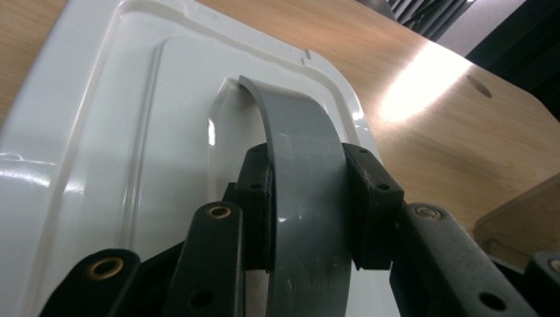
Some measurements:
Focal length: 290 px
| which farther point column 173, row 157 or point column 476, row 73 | Point column 476, row 73. |
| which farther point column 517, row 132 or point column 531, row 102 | Point column 531, row 102. |
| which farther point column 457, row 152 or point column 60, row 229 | Point column 457, row 152. |
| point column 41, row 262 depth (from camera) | 7.0 cm. |
